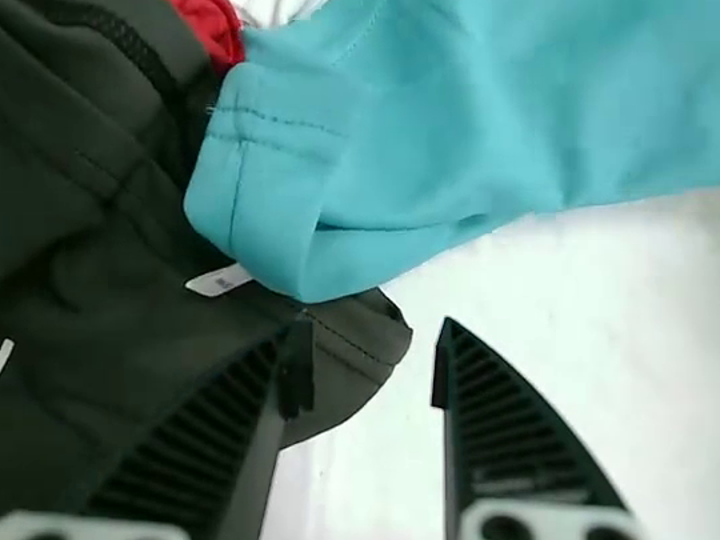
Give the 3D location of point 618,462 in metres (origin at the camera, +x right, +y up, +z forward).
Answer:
(0.088, -0.065, 0.211)

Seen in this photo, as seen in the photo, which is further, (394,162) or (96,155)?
(394,162)

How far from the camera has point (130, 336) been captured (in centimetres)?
17.0

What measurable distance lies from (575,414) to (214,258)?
133 mm

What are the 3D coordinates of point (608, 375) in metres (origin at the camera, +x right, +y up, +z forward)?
(0.084, -0.036, 0.209)

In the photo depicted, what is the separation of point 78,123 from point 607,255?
0.548 feet

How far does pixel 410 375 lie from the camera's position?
21.6cm

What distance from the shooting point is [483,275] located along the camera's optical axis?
0.211 meters

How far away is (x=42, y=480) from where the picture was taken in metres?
0.178

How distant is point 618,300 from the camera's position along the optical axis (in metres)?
0.207

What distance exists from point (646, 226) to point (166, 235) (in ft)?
0.508

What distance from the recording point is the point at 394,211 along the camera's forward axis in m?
0.179

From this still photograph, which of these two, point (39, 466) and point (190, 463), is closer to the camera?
point (190, 463)

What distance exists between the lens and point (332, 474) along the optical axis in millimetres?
222

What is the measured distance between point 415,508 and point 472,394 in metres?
0.131

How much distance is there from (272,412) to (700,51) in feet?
0.594

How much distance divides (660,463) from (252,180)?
166 mm

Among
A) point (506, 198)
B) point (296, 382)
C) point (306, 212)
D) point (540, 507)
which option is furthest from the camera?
point (506, 198)

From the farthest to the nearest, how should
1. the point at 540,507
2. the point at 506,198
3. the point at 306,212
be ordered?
the point at 506,198
the point at 306,212
the point at 540,507

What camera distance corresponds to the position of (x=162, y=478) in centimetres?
8.7

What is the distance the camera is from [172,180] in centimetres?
16.7

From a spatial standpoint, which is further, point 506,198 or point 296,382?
point 506,198

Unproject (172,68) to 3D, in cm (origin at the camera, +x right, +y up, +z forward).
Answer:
(-4.7, 5.1, 15.1)
